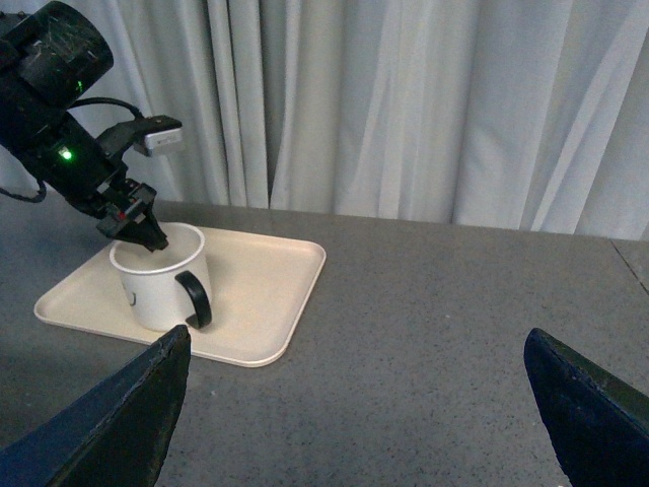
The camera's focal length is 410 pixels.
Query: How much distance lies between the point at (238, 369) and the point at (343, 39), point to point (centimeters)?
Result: approx. 42.4 cm
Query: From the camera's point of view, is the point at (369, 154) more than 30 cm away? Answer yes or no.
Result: yes
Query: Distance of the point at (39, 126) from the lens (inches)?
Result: approx. 12.6 in
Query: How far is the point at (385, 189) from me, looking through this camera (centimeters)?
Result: approx. 61.7 cm
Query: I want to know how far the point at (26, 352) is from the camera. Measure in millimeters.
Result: approx. 417 mm
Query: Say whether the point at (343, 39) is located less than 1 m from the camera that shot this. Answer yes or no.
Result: yes
